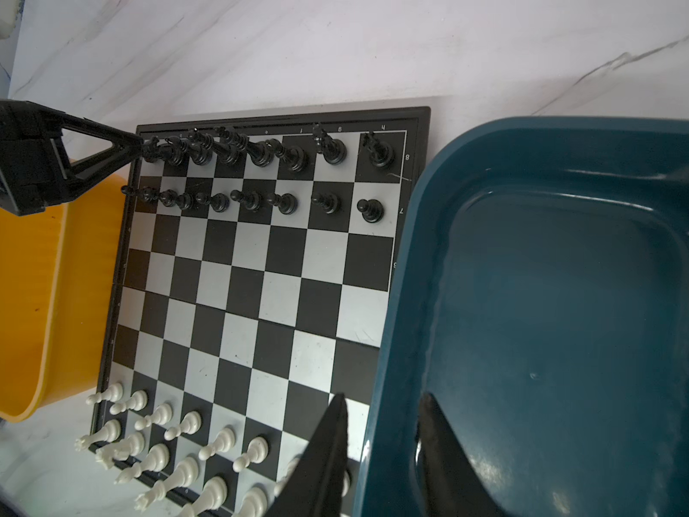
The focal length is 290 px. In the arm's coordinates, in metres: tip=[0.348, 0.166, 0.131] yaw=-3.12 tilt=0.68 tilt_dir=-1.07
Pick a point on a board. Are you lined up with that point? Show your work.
Board: at (249, 304)
Where the gripper would land if lowered straight down: (433, 342)
Error right in the image ≈ -0.149 m
Error up in the image ≈ 0.023 m
Image right, in the arm's axes = (cos(yaw), sin(yaw)) = (cos(-3.12), sin(-3.12)) = (-1.000, -0.022)
Image up, in the arm's axes = (-sin(yaw), cos(yaw)) = (0.022, -1.000)
Move = error right × image right + error up × image up = -0.149 × (-1.000, -0.022) + 0.023 × (0.022, -1.000) = (0.150, -0.020) m
Target = tip + move = (0.348, 0.166) + (0.150, -0.020) = (0.498, 0.146) m
Length of the move = √(0.150² + (-0.020)²) = 0.151 m
Lined up (within 0.02 m)? 0.151 ≥ 0.02, so no
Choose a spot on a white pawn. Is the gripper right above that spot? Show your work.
White pawn: at (108, 433)
Where the gripper would land if lowered straight down: (433, 342)
Error right in the image ≈ -0.307 m
Error up in the image ≈ -0.092 m
Image right, in the arm's axes = (cos(yaw), sin(yaw)) = (cos(-3.12), sin(-3.12)) = (-1.000, -0.022)
Image up, in the arm's axes = (-sin(yaw), cos(yaw)) = (0.022, -1.000)
Move = error right × image right + error up × image up = -0.307 × (-1.000, -0.022) + (-0.092) × (0.022, -1.000) = (0.305, 0.099) m
Target = tip + move = (0.348, 0.166) + (0.305, 0.099) = (0.653, 0.265) m
Length of the move = √(0.305² + 0.099²) = 0.321 m
Lined up (within 0.02 m)? 0.321 ≥ 0.02, so no
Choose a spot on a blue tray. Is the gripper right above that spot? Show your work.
Blue tray: at (596, 320)
Where the gripper would land if lowered straight down: (433, 342)
Error right in the image ≈ 0.095 m
Error up in the image ≈ 0.017 m
Image right, in the arm's axes = (cos(yaw), sin(yaw)) = (cos(-3.12), sin(-3.12)) = (-1.000, -0.022)
Image up, in the arm's axes = (-sin(yaw), cos(yaw)) = (0.022, -1.000)
Move = error right × image right + error up × image up = 0.095 × (-1.000, -0.022) + 0.017 × (0.022, -1.000) = (-0.095, -0.019) m
Target = tip + move = (0.348, 0.166) + (-0.095, -0.019) = (0.253, 0.147) m
Length of the move = √((-0.095)² + (-0.019)²) = 0.097 m
Lined up (within 0.02 m)? 0.097 ≥ 0.02, so no
